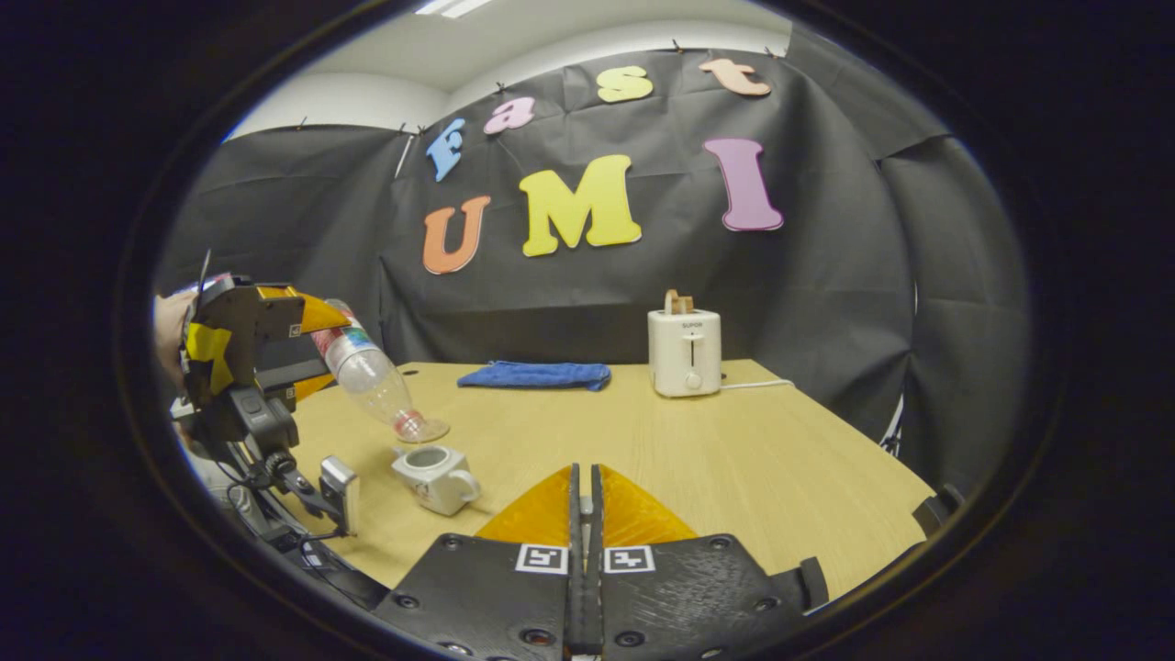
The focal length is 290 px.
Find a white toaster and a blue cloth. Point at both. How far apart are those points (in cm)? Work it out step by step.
White toaster: pixel (683, 331), depth ≈ 48.6 cm
Blue cloth: pixel (503, 375), depth ≈ 67.0 cm
Gap across the image ≈ 38.3 cm
Depth gap = 67.0 − 48.6 = 18.4 cm
Distance = √(gap across the image² + depth gap²) = √(38.3² + 18.4²) = 42.5 cm
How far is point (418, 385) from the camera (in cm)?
67.8
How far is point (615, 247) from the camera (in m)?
0.73
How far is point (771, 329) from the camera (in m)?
0.63
